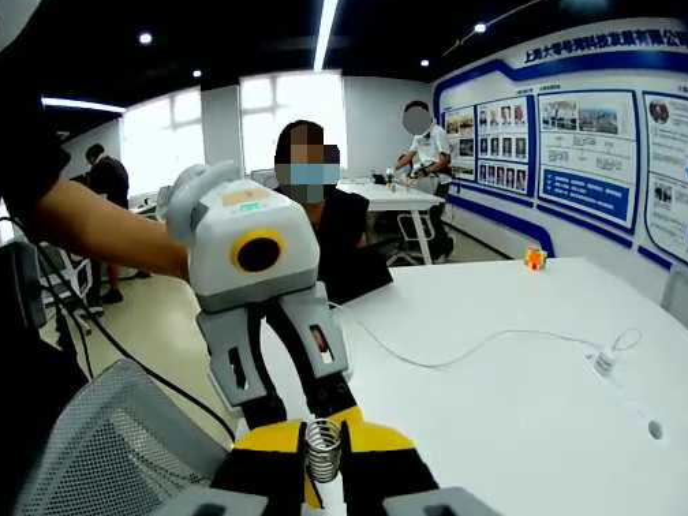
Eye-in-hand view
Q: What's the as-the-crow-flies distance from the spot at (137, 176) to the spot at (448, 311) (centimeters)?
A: Around 550.4 cm.
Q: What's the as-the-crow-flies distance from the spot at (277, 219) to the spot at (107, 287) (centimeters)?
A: Around 360.0 cm.
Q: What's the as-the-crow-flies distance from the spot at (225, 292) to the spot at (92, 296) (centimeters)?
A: Around 304.2 cm.
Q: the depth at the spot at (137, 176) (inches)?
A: 160.6 in, roughly.
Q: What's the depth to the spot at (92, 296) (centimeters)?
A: That's 200.8 cm.
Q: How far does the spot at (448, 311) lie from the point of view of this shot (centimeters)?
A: It's 55.2 cm away.
